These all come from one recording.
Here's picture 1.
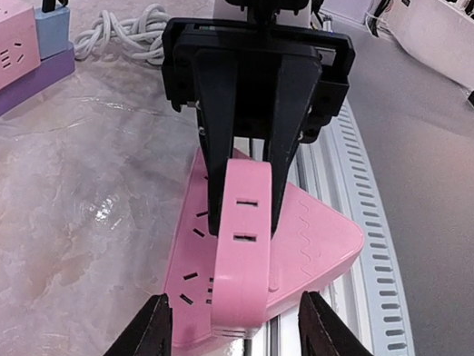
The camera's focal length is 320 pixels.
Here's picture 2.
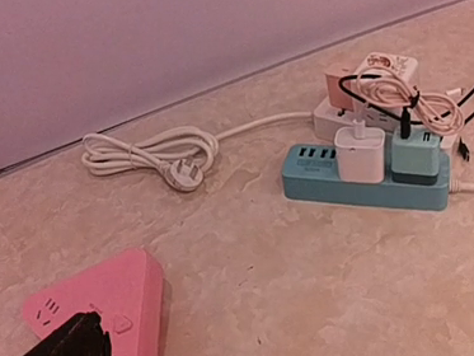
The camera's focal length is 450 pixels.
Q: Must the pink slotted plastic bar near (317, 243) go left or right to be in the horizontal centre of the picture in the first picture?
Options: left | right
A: left
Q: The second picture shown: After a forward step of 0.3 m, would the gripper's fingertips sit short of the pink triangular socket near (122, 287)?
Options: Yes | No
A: No
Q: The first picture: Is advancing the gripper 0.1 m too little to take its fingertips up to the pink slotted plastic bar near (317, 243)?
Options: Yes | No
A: No
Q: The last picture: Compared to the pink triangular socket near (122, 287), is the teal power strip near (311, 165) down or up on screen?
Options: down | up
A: up
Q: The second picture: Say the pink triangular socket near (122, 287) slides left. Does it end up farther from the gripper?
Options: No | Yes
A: Yes
